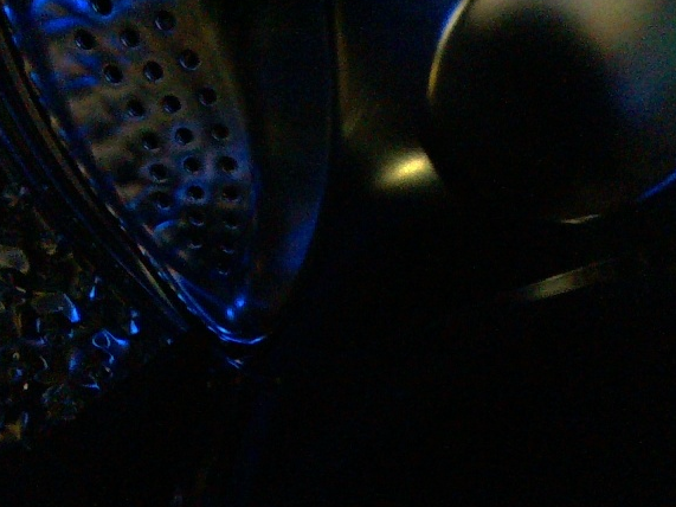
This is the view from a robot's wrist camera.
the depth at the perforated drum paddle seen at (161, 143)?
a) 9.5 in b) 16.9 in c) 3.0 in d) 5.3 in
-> a) 9.5 in
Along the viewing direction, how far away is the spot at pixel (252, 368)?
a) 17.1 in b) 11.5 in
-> b) 11.5 in
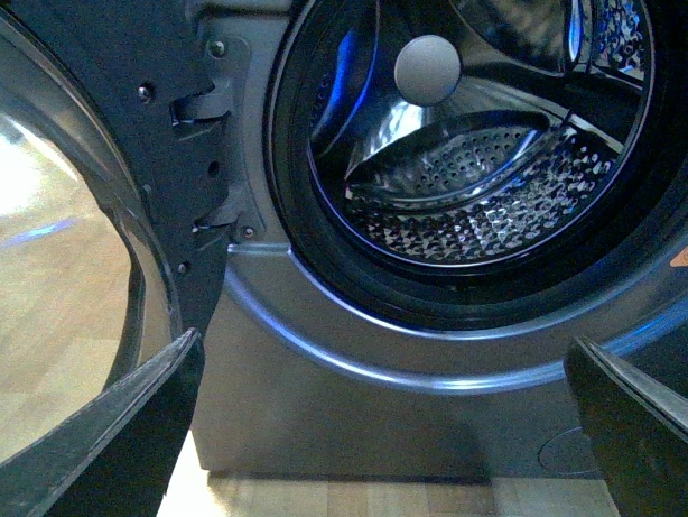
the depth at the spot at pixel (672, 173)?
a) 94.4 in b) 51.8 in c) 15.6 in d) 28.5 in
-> c) 15.6 in
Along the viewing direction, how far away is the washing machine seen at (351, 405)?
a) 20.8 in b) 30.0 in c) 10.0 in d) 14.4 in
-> a) 20.8 in
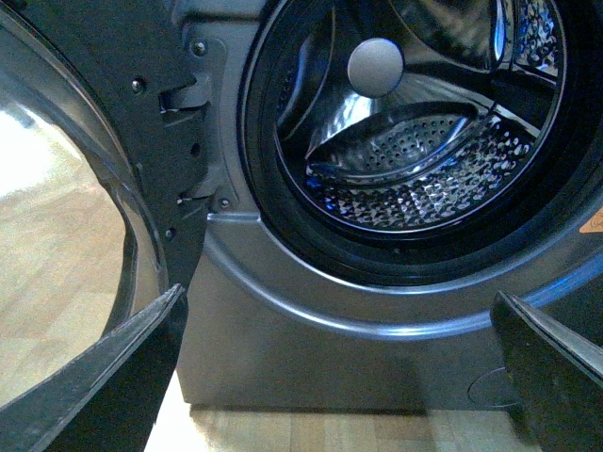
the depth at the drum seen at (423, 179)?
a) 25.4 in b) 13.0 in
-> a) 25.4 in
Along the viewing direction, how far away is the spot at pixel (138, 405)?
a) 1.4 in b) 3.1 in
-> b) 3.1 in
